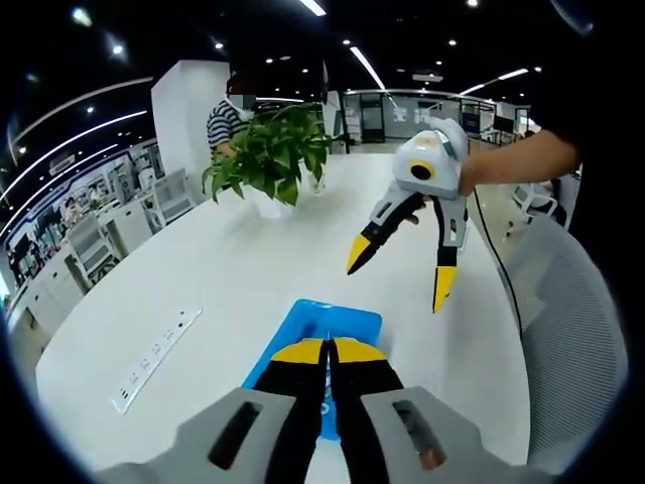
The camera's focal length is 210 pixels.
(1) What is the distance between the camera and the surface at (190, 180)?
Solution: roughly 2.496 meters
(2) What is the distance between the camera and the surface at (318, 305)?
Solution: roughly 0.285 meters
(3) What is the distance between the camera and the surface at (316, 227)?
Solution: roughly 0.591 meters
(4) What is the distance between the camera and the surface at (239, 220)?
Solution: roughly 0.701 meters
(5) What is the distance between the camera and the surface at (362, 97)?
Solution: roughly 5.120 meters
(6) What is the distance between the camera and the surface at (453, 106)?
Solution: roughly 4.310 meters
